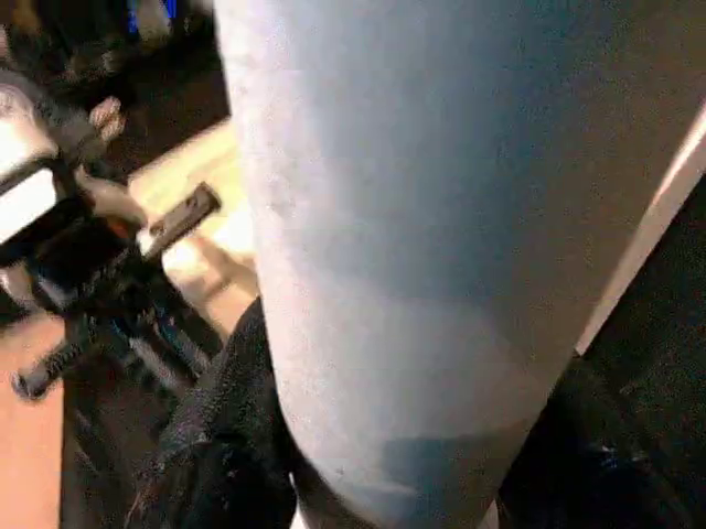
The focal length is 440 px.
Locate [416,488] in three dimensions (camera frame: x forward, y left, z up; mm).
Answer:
(74, -11, -38)

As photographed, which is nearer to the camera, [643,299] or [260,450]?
[260,450]

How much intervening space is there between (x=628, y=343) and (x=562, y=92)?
0.696 ft

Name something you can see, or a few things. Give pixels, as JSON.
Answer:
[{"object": "tube", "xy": [397, 220]}]

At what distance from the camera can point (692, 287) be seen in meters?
0.215

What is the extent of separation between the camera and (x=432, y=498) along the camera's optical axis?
7.7 cm

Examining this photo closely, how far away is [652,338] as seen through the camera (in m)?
0.206

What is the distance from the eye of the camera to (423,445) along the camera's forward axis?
0.218ft

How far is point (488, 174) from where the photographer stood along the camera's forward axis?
0.040m

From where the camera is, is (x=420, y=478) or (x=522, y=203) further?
(x=420, y=478)

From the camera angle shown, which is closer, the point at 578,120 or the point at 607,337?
the point at 578,120

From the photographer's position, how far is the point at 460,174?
40 millimetres

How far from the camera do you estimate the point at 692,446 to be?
6.71 inches

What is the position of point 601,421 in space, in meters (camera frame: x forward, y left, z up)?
(0.075, -0.044, -0.027)

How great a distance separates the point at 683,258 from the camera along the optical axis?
0.216 meters

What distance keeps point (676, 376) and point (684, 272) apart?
0.184 ft
